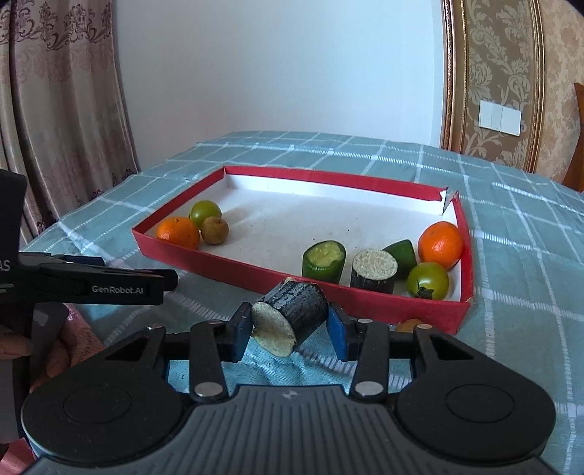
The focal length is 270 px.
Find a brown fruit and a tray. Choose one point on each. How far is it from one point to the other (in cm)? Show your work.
Brown fruit: pixel (214, 228), depth: about 26.8 cm
Tray: pixel (276, 212), depth: about 32.8 cm
Gap in the image plane: about 6.5 cm
Depth gap = 32.8 - 26.8 = 6.0 cm
Total distance = sqrt(gap in the image plane^2 + depth gap^2) = sqrt(6.5^2 + 6.0^2) = 8.8 cm
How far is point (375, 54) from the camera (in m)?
0.687
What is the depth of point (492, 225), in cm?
28.3
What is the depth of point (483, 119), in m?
0.638
